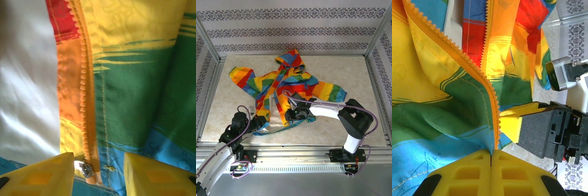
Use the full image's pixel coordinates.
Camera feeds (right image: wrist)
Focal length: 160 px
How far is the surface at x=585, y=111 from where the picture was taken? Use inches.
Approximately 7.6 in.
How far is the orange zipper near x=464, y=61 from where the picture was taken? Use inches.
Approximately 4.4 in.
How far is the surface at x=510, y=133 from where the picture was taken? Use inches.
Approximately 7.6 in.
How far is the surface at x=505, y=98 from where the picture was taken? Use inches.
Approximately 10.9 in.
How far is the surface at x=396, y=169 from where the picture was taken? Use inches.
Approximately 4.5 in.
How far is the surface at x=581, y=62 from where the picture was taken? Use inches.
Approximately 7.8 in.
